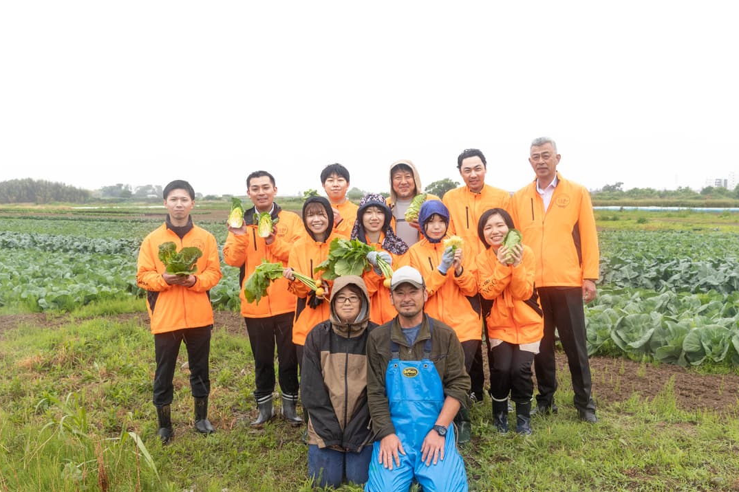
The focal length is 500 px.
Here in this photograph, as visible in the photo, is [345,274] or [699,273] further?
[699,273]

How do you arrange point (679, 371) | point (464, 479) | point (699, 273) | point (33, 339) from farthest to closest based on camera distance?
1. point (699, 273)
2. point (33, 339)
3. point (679, 371)
4. point (464, 479)

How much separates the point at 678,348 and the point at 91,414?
263 inches

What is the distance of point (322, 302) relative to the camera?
445cm

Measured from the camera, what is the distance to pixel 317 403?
3.87 metres

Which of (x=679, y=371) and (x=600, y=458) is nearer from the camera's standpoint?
(x=600, y=458)

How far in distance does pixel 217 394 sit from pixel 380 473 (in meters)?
2.83

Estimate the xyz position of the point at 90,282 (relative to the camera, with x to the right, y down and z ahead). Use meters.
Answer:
(-6.19, 0.82, 11.17)

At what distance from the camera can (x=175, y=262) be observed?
424cm

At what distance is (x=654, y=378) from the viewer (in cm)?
564

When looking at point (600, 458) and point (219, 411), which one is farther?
point (219, 411)

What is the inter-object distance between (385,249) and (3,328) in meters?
7.65

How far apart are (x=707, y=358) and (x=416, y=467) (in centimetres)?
431

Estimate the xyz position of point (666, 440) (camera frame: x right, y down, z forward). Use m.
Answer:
(2.48, 1.62, 4.12)

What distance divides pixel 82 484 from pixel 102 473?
133 millimetres

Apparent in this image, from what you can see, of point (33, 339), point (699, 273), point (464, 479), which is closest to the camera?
point (464, 479)

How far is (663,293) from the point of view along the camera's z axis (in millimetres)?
7940

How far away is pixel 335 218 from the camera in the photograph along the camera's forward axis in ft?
15.8

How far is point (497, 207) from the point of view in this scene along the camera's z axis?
4669 mm

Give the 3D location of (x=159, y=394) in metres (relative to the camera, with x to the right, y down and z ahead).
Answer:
(-1.89, 1.34, 4.51)

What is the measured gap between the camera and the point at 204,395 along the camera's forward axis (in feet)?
15.7

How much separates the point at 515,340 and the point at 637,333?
2.97 m

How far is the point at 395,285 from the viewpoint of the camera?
3791 millimetres
